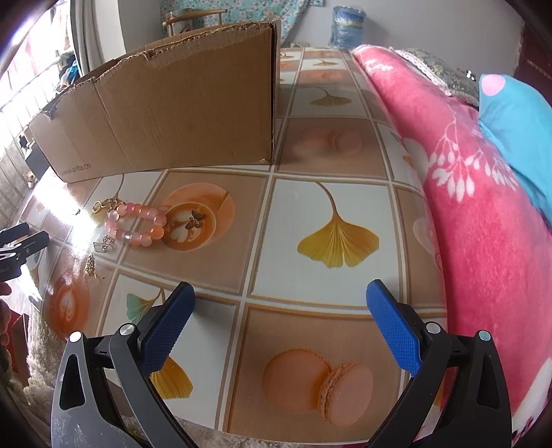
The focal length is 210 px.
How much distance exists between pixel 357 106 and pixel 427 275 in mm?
216

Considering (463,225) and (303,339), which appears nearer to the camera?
(303,339)

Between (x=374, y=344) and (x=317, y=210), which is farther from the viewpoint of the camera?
(x=317, y=210)

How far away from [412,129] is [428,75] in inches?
12.47

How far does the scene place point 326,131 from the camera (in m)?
0.197

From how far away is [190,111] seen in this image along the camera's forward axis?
0.412ft

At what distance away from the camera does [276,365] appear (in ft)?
0.307

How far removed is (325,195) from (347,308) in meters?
0.081

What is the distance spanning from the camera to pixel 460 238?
5.77 inches

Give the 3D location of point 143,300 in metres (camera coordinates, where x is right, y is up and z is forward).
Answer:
(-0.090, -0.048, 0.108)

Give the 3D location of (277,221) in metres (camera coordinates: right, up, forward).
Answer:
(-0.004, 0.003, 0.143)

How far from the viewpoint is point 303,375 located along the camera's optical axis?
90 millimetres

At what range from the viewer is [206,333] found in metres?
0.102

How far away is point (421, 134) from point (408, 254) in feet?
0.671

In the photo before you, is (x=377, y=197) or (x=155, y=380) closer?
(x=155, y=380)

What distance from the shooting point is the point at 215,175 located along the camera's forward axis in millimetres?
168

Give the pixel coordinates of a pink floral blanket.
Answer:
[483, 213]

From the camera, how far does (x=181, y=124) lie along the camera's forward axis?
0.442 ft
